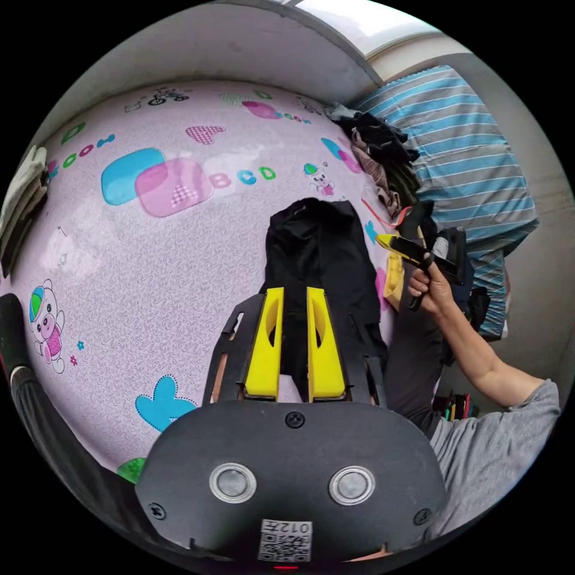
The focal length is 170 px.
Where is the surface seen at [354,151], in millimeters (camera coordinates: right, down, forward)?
(333, -737, 661)

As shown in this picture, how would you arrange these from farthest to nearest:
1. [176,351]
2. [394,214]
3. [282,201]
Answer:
[394,214] → [282,201] → [176,351]

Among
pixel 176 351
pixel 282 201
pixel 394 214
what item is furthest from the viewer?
pixel 394 214

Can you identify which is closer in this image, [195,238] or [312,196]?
[195,238]

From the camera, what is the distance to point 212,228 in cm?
27.9

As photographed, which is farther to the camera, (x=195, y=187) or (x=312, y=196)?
(x=312, y=196)

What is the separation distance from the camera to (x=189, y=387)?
0.723 feet

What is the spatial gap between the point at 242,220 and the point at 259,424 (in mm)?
340

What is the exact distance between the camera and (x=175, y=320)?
0.230 m

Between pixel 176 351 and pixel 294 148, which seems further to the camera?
pixel 294 148

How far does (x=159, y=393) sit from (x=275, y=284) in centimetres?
28.5

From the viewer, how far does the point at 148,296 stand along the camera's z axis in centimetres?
20.9

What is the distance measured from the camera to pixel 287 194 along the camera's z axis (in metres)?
0.386

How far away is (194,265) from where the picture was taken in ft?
0.844

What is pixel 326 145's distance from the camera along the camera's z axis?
21.66 inches

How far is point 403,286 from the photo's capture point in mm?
523

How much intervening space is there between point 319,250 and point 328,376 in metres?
0.360

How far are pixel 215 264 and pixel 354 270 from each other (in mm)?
308

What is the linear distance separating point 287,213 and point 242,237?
0.133 meters

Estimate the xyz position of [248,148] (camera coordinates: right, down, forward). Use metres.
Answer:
(-0.115, -0.388, 0.348)

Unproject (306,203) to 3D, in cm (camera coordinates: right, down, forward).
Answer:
(3.6, -21.6, 37.3)

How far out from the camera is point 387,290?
52.6cm

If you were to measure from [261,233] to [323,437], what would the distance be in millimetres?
344
